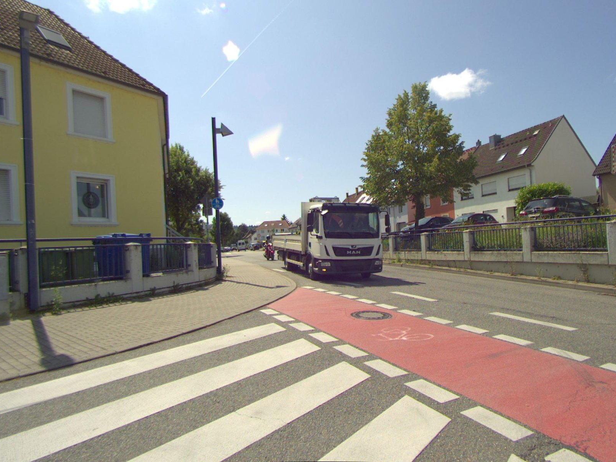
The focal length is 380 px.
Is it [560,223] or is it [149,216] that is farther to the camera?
[149,216]

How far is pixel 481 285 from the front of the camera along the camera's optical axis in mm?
10483

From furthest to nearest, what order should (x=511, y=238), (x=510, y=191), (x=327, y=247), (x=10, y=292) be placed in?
(x=510, y=191) → (x=511, y=238) → (x=327, y=247) → (x=10, y=292)

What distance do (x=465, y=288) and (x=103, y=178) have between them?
13250 mm

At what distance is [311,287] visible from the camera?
1019cm

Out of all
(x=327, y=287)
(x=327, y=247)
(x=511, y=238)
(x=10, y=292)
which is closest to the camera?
(x=10, y=292)

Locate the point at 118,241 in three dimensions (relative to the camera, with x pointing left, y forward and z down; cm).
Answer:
(474, 974, 25)

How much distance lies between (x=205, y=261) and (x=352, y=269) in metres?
4.99

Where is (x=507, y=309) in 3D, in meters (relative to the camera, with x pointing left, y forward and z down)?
(-3.93, 7.28, 1.49)

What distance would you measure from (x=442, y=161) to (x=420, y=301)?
501 inches

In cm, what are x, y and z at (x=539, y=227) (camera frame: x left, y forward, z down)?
(-804, 1277, -12)

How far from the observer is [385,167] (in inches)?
896

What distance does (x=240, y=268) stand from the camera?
16827 mm

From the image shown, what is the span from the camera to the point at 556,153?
120 feet

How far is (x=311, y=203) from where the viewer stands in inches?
511

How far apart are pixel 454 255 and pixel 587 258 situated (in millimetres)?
5064

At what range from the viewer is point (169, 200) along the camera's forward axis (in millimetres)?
42831

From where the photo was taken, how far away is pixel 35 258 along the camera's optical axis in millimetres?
7877

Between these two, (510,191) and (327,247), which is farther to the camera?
(510,191)

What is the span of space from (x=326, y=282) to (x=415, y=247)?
335 inches

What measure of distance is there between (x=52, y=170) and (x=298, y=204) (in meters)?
8.37

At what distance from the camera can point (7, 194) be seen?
1233cm

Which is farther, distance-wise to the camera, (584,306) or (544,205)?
(544,205)
